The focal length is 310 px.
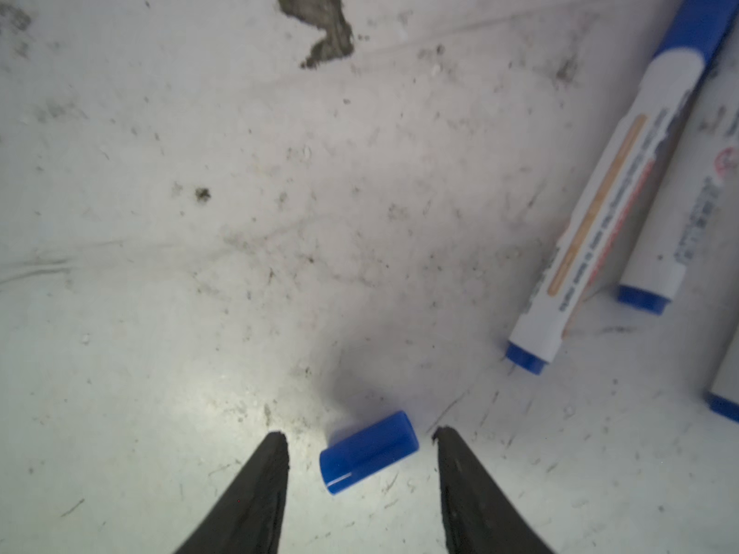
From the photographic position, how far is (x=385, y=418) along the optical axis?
0.119 metres

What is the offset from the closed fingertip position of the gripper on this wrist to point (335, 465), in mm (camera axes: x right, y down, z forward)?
(-8, 16, 18)

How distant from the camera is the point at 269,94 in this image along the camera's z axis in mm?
112

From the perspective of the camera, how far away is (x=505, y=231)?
0.372 ft

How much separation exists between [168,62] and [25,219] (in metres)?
0.082

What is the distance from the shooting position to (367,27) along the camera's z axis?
0.109 meters

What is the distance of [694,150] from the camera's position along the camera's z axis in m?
0.100

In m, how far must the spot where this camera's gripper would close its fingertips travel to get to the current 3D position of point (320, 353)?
0.034

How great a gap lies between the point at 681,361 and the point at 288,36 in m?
0.178

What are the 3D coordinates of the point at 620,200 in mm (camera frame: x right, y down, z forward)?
(79, -23, 100)

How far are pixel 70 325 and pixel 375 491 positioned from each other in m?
0.135

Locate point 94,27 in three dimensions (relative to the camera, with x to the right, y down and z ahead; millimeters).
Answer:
(-105, -89, 112)

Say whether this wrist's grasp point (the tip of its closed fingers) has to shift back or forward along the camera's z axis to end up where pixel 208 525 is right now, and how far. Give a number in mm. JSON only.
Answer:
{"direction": "back", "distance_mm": 34}

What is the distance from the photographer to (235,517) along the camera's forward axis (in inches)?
2.47

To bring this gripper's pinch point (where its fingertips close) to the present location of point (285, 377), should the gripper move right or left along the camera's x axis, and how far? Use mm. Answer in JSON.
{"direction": "left", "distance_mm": 28}

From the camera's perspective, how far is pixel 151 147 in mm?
114

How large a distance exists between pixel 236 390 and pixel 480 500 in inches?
3.62

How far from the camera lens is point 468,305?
11.6cm

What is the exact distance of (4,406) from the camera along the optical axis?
123 mm

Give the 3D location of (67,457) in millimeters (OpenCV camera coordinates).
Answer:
(-124, 69, 124)

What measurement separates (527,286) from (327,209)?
77 mm

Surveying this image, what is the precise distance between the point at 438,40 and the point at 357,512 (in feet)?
0.547
